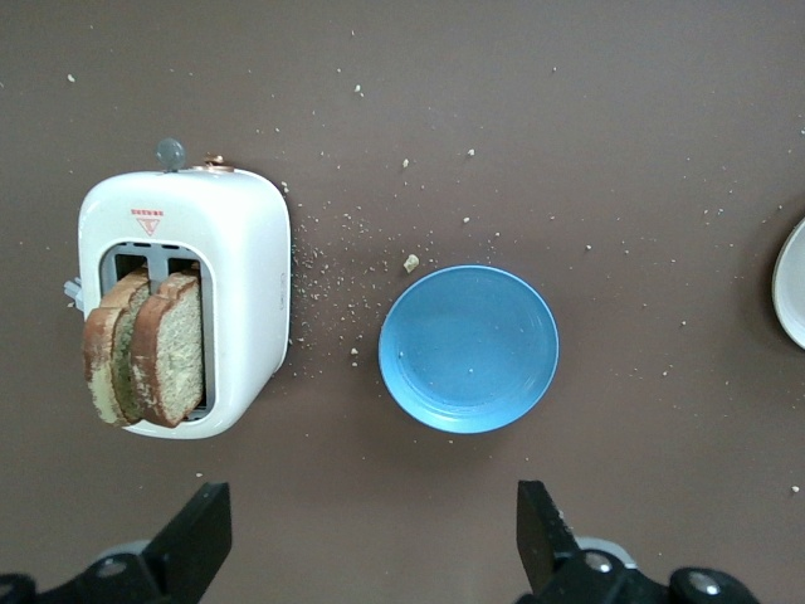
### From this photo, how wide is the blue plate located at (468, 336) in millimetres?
195 mm.

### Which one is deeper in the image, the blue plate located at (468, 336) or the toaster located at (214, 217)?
The blue plate.

